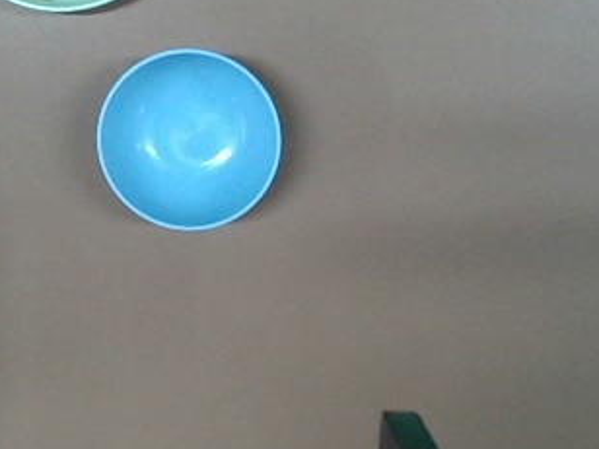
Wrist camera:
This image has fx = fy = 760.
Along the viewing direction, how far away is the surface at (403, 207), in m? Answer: 0.621 meters
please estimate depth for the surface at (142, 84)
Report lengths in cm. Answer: 55.5 centimeters
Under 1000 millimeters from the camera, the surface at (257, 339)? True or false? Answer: true
